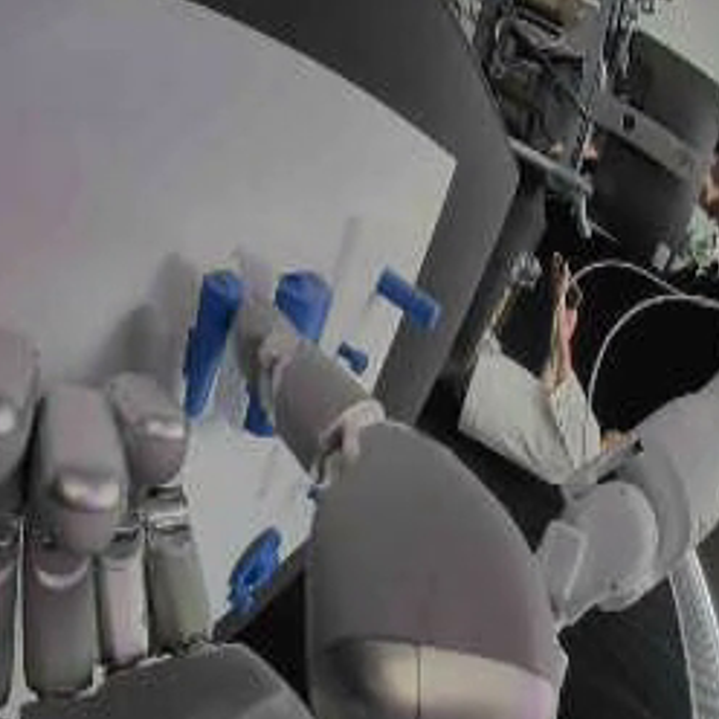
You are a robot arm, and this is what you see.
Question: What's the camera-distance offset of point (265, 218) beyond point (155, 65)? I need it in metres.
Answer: 0.064 m

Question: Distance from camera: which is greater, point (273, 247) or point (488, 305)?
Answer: point (488, 305)

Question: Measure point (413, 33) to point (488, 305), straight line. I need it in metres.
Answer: 1.297 m

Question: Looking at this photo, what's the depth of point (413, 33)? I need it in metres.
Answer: 0.200 m

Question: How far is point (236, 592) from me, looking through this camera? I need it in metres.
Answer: 0.292 m

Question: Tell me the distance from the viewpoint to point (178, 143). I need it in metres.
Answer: 0.103 m

